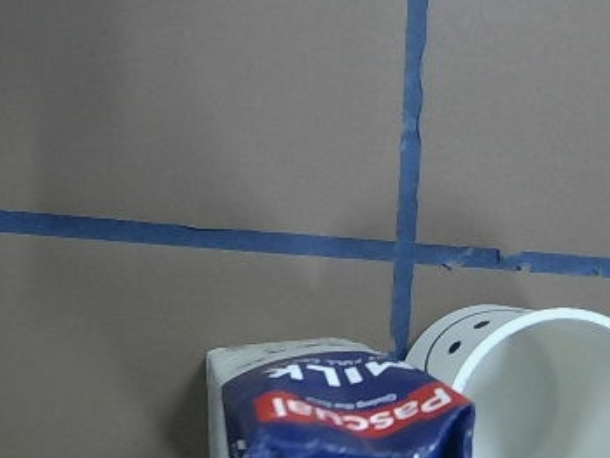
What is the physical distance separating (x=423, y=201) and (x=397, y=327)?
0.202 ft

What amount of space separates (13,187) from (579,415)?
0.900ft

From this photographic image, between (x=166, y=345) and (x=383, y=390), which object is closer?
(x=383, y=390)

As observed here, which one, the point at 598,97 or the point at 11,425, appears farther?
the point at 598,97

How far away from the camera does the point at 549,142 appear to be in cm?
39.9

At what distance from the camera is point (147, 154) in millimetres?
371

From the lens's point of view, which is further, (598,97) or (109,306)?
(598,97)

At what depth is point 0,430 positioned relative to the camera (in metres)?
0.358

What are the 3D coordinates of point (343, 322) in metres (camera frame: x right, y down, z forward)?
(0.018, 0.044, 0.382)

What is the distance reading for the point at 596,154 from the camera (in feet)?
1.320

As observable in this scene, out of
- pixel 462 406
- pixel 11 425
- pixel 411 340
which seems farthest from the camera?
pixel 411 340

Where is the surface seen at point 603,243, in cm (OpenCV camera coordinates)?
(14.8, 0.7, 40.2)

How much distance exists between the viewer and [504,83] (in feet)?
1.300

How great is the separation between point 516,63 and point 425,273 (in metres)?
0.112

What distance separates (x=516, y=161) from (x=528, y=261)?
0.049 metres

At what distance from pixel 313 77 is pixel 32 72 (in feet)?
0.415

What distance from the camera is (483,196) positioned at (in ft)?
1.291

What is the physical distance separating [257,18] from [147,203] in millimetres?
100

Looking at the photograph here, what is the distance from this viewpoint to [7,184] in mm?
362

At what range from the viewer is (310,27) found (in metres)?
0.383

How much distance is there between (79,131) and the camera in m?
0.367

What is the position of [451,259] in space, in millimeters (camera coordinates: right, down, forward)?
(71, 15, 391)

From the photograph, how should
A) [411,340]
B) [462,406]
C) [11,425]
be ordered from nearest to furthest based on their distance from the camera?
[462,406] → [11,425] → [411,340]
